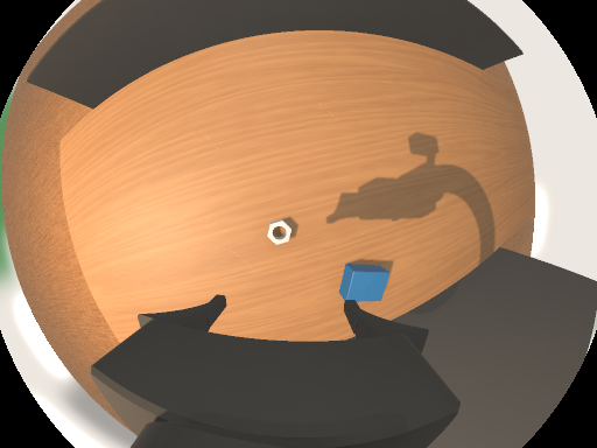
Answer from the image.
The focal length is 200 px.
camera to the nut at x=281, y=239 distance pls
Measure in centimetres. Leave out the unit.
29
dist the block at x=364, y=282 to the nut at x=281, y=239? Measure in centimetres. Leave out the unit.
15
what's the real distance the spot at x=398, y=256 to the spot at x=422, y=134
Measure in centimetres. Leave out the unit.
25
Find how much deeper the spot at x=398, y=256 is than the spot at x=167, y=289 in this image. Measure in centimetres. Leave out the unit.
6
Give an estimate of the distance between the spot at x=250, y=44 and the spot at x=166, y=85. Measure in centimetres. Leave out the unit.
17
